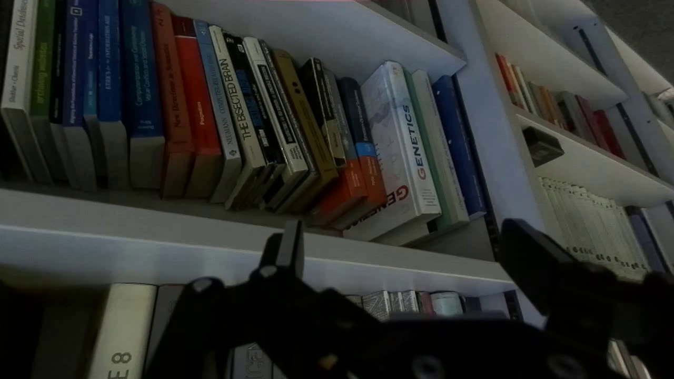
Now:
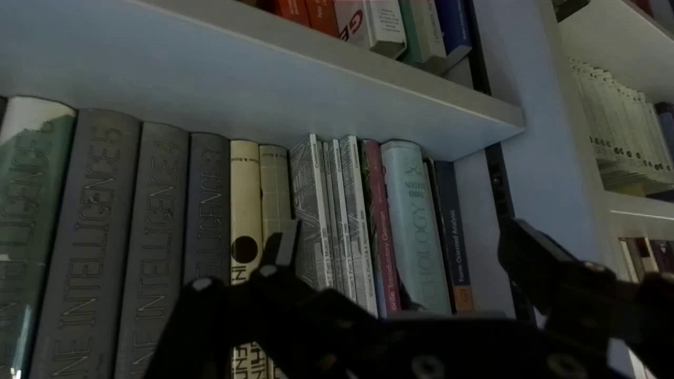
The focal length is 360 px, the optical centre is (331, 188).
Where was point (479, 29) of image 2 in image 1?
[490, 199]
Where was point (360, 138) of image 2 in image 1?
[417, 291]
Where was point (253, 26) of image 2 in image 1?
[374, 256]
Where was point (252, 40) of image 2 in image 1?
[375, 265]
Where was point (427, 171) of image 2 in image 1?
[461, 306]
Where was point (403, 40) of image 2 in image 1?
[439, 211]
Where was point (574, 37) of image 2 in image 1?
[553, 168]
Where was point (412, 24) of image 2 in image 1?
[443, 197]
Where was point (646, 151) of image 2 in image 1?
[622, 253]
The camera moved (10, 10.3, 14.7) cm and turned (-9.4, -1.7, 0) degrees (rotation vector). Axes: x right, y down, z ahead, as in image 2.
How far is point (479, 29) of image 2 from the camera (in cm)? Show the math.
Match in image 1: (490, 199)
Lens distortion: small
Without the rotation = (490, 199) rotated by (9.4, 1.7, 0) degrees = (504, 139)
Disparity in y = 139 - 29 = 110 px
Pixels from centre = 139 - 188 = -49 px
Depth = (focal length * move down - pixels from centre * move ahead) / disparity = (360 * 10.3 - (-49) * 14.7) / 110 = (3708 - (-720.3)) / 110 = 4428.3 / 110 = 40.3 cm
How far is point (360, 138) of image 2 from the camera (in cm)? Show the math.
Match in image 1: (417, 291)
Lens distortion: small
Without the rotation = (417, 291) rotated by (9.4, 1.7, 0) degrees = (425, 230)
Disparity in y = 230 - 138 = 92 px
Pixels from centre = 230 - 188 = 42 px
Depth = (focal length * move down - pixels from centre * move ahead) / disparity = (360 * 10.3 - 42 * 14.7) / 92 = (3708 - 617.4) / 92 = 3090.6 / 92 = 33.6 cm
